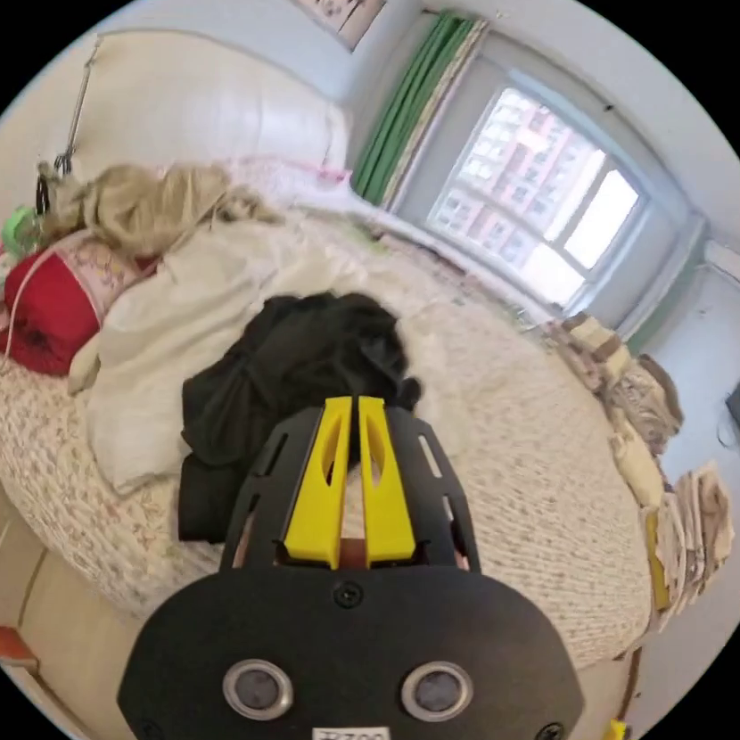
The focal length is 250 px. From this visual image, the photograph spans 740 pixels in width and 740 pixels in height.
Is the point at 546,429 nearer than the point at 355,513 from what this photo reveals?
No

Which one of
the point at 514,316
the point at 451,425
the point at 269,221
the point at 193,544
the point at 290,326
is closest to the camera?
the point at 193,544

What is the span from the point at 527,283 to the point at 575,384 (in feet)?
6.550

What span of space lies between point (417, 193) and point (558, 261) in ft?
5.272

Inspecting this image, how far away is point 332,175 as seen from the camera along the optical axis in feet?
4.203

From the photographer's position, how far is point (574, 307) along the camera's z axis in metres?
2.261

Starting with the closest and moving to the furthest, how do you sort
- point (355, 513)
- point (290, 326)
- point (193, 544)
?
1. point (193, 544)
2. point (355, 513)
3. point (290, 326)

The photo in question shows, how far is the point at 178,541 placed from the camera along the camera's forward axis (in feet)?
0.391

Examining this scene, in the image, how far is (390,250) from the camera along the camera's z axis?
0.899m

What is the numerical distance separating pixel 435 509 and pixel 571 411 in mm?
794

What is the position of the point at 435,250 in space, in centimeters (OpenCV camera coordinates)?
(32.0, -58.4, 115.3)

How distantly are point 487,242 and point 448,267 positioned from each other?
1.715 metres

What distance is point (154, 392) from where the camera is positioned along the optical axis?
0.153 metres

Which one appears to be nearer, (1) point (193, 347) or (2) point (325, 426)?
(2) point (325, 426)

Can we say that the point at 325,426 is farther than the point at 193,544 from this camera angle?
No

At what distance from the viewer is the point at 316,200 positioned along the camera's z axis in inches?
40.61

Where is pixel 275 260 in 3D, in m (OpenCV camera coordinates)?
(-0.124, -0.148, 0.308)

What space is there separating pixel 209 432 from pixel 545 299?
3044 millimetres

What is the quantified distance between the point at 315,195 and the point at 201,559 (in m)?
1.407

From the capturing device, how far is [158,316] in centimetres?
16.9

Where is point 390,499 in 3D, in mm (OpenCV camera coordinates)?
(7, 39, 70)

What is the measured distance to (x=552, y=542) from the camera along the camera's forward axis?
24.9 centimetres

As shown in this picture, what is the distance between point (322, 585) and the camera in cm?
4.2
